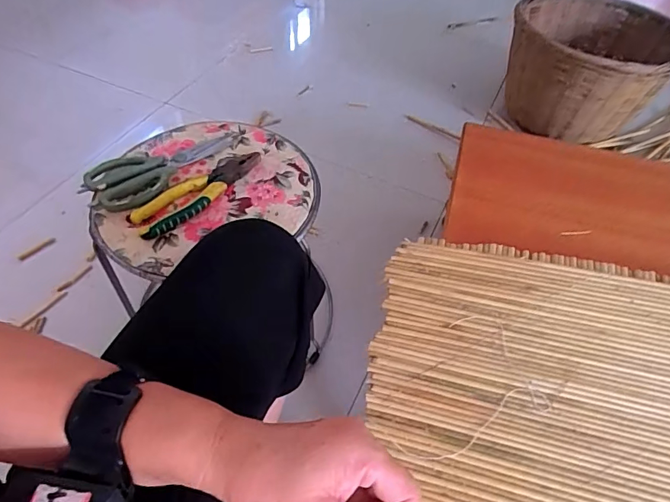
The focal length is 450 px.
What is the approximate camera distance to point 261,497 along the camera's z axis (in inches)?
9.13

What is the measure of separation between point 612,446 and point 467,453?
0.151 metres

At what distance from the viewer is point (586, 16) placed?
121.4 centimetres

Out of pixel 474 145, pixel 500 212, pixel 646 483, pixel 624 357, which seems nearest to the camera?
pixel 646 483

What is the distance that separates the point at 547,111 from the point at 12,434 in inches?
47.64

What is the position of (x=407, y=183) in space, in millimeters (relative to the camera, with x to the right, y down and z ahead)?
(173, -161, 1068)

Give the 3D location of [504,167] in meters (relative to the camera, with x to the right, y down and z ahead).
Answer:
(0.282, -0.140, 0.742)

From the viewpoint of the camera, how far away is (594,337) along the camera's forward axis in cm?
52.7

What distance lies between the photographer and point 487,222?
66.7 centimetres

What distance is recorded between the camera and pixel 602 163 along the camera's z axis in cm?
75.9

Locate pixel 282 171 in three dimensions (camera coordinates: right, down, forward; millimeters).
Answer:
(-74, -112, 624)

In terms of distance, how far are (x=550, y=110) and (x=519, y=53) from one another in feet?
0.539

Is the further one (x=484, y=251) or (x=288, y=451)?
(x=484, y=251)

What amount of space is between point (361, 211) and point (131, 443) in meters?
0.796

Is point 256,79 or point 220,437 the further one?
point 256,79

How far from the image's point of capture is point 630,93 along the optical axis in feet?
3.225

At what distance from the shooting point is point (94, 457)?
0.864ft

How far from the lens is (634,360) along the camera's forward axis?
50.5 cm

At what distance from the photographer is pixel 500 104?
1.319 metres

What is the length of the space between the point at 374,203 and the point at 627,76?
592mm

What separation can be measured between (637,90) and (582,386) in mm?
799

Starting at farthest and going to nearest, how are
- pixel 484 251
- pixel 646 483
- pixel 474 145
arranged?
pixel 474 145, pixel 484 251, pixel 646 483
